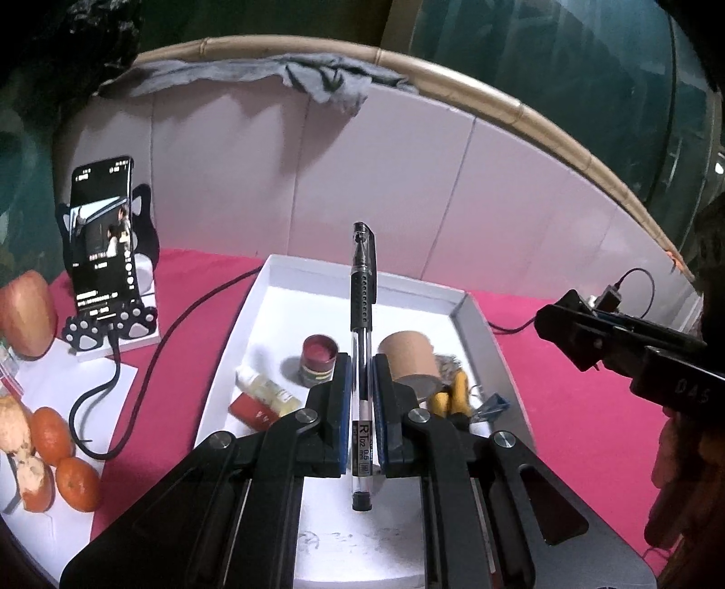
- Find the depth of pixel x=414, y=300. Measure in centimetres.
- about 34.1cm
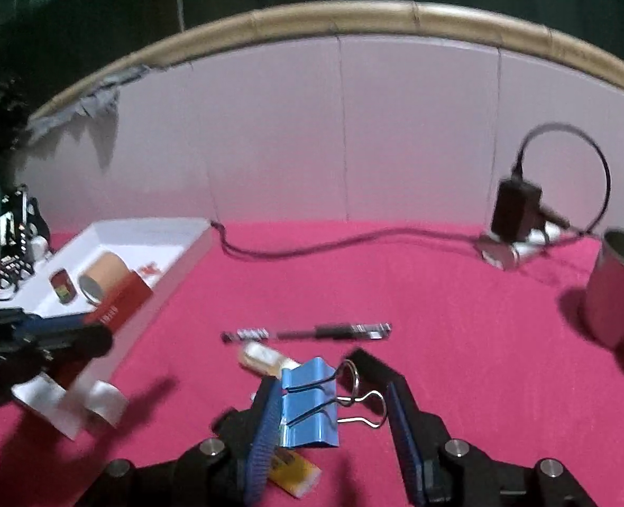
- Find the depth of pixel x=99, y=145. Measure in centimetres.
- about 44.7cm
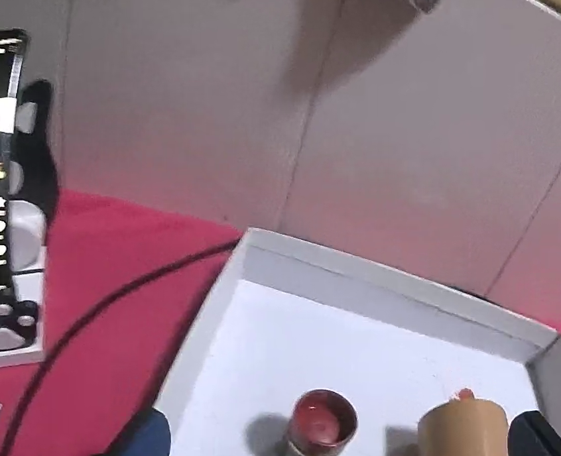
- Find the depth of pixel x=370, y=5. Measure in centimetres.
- about 23.1cm
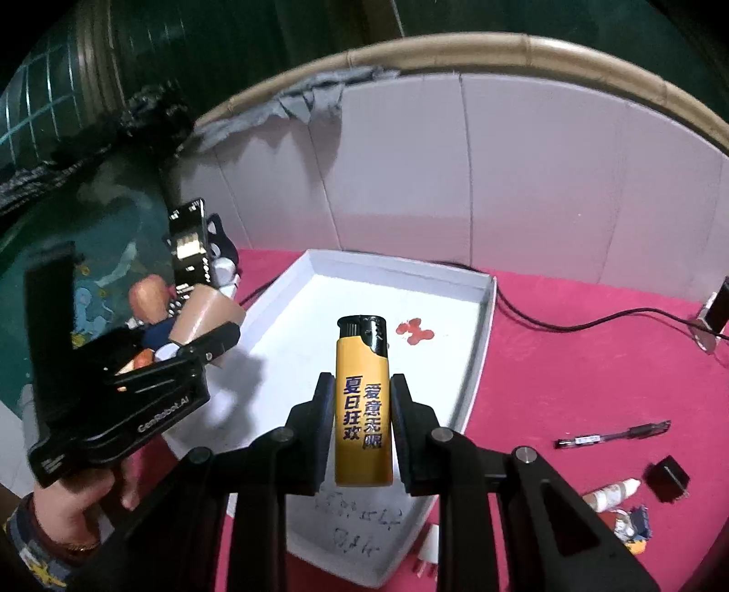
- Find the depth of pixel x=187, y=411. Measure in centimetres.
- about 11.8cm
